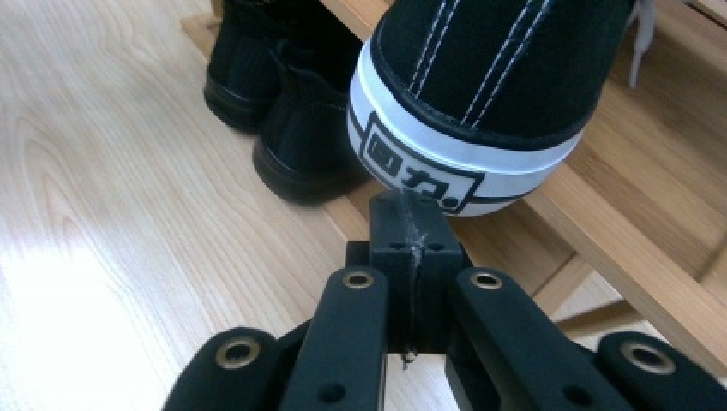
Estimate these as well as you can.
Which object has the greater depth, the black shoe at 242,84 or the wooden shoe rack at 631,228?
the black shoe
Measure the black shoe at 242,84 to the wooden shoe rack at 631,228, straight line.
about 279 mm
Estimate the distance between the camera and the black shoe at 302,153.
about 278 mm
